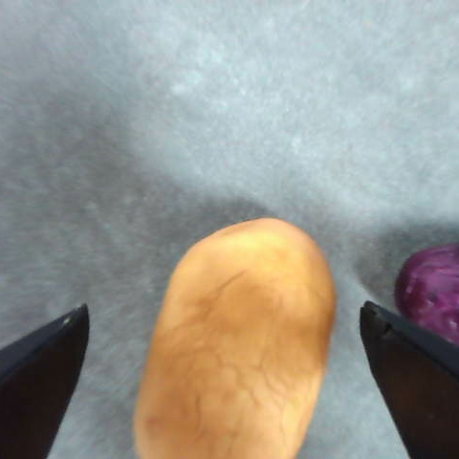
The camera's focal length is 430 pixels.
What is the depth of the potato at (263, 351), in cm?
13.3
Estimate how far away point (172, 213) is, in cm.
18.9
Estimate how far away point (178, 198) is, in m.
0.19
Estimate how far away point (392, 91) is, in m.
0.19
